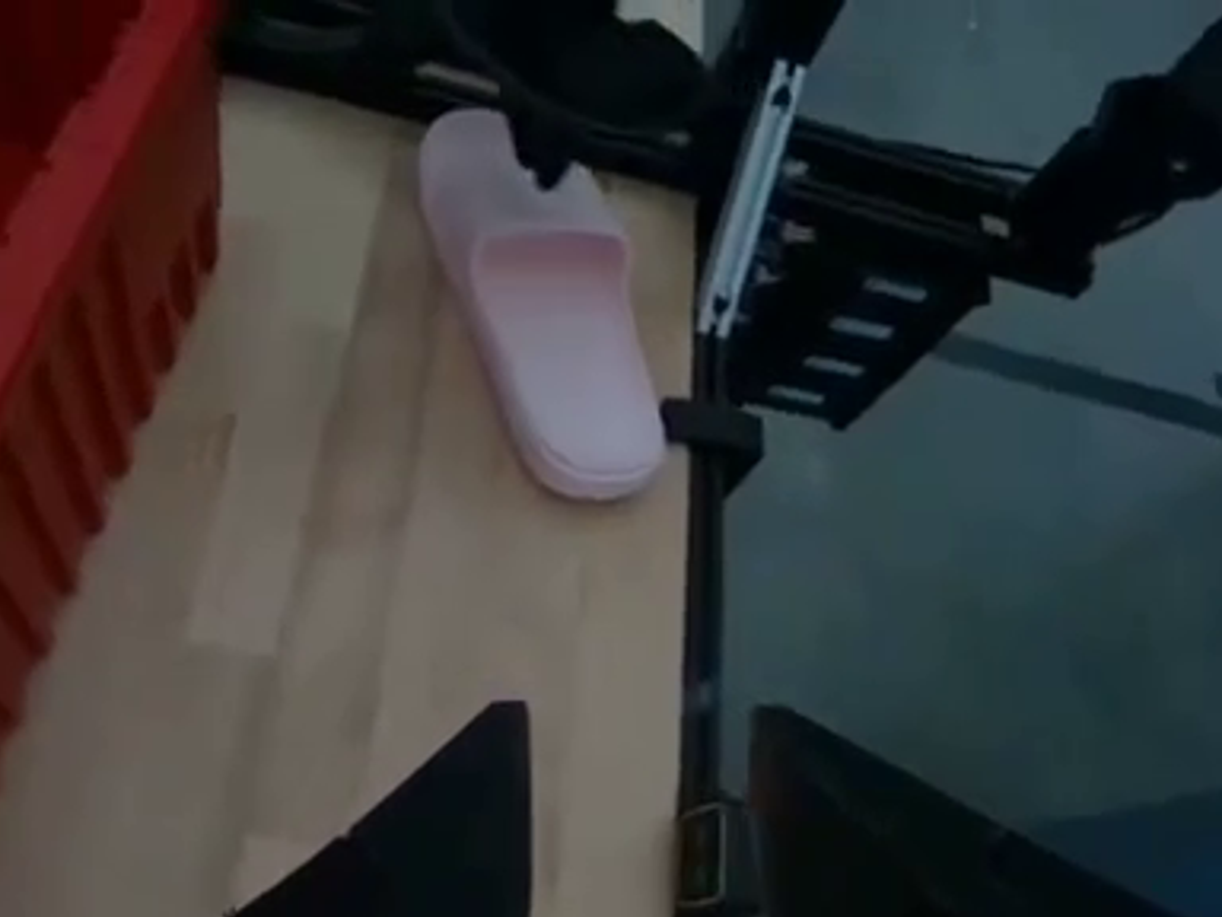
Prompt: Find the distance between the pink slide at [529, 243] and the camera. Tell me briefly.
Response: About 0.557 m from the camera.

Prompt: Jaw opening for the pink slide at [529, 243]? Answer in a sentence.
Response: It measures about 0.098 m.

